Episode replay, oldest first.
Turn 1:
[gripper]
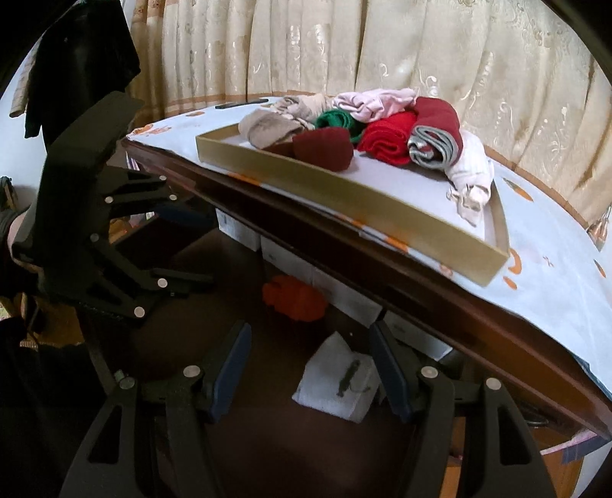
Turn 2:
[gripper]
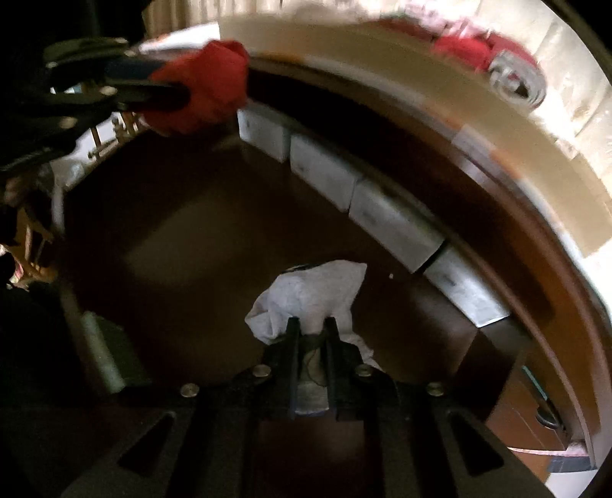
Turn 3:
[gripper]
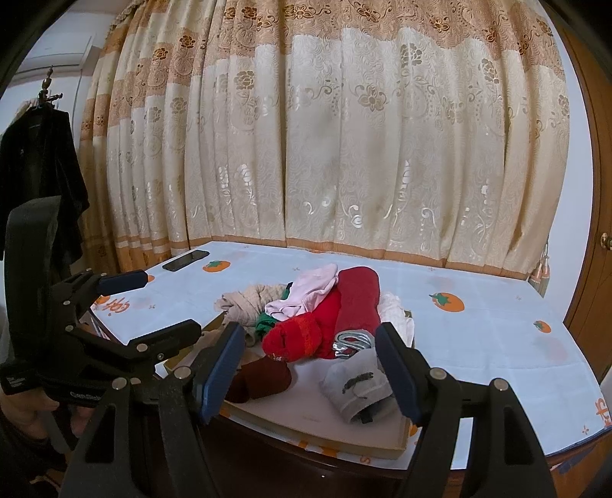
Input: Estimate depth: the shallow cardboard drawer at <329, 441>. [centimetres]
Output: 17.6 cm
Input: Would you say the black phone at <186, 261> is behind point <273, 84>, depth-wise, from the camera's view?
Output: yep
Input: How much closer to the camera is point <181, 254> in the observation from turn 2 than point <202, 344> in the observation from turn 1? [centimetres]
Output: 3.8 cm
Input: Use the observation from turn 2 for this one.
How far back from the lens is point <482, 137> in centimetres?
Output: 7.0 cm
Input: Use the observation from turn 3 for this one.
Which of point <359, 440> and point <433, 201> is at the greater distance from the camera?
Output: point <433, 201>
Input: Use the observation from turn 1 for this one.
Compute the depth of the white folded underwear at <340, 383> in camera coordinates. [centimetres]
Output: 20.4 cm
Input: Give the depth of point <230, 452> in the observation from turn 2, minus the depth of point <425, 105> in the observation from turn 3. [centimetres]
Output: -40.3 cm
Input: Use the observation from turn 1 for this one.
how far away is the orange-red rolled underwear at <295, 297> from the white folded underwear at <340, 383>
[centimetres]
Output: 10.2 cm
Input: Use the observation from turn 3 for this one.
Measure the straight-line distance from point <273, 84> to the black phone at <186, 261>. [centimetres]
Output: 61.8 cm
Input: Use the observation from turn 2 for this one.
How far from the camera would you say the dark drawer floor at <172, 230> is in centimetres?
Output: 21.7 cm
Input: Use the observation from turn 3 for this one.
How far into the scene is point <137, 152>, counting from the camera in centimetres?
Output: 80.8 cm
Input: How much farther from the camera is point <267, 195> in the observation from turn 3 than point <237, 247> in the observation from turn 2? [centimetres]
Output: 50.8 cm
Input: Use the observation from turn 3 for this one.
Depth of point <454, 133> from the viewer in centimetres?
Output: 46.4 cm
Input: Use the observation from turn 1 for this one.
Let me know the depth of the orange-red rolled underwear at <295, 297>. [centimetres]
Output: 25.0 cm
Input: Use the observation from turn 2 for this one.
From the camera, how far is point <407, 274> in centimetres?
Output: 21.7 cm
